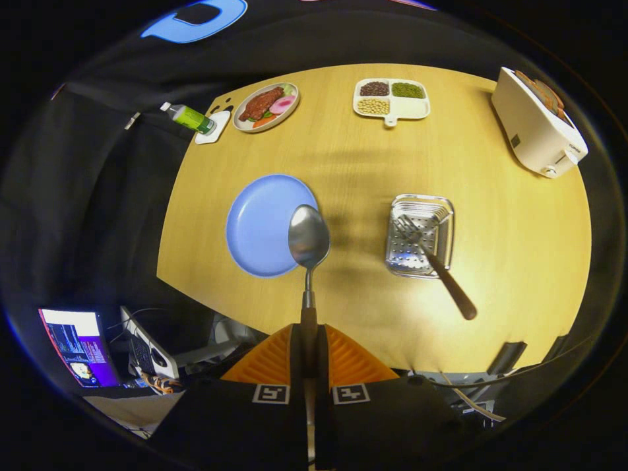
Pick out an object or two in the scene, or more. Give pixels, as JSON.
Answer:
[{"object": "spoon", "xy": [309, 243]}, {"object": "wire holder", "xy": [419, 237]}]

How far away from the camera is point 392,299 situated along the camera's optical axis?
30.6 cm

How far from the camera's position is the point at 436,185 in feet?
1.007

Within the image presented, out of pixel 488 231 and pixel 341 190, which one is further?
pixel 341 190

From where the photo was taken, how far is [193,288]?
48.1 centimetres

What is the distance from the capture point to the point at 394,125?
34.8 centimetres

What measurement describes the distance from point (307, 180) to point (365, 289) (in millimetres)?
249

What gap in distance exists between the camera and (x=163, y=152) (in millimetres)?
819

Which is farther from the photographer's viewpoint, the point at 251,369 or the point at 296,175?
the point at 296,175

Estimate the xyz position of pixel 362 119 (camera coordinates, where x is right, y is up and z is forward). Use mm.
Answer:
(100, 276, 377)

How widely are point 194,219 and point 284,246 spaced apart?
30.4 centimetres

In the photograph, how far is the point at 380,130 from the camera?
35.8 cm

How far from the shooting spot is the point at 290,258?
1.231 ft

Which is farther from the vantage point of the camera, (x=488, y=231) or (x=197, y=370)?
(x=197, y=370)

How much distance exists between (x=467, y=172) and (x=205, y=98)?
990 mm

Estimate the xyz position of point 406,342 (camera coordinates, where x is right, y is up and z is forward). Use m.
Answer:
(0.148, -0.192, 0.282)

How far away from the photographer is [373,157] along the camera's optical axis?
0.356 m

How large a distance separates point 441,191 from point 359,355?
0.318m
